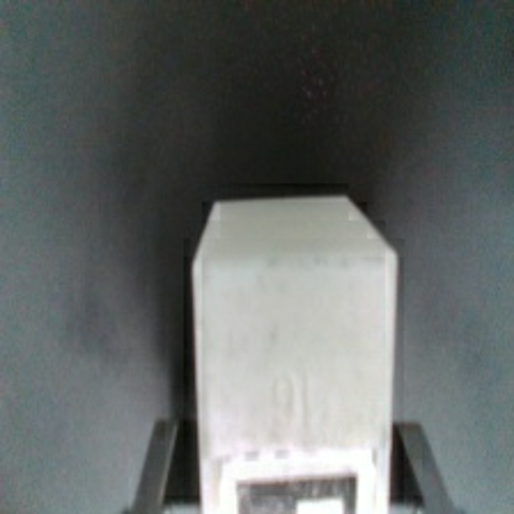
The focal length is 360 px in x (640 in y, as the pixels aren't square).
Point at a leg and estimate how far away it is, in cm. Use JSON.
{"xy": [290, 322], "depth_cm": 5.5}
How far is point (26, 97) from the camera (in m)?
0.07
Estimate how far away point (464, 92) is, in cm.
8.5
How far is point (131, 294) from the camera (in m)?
0.08
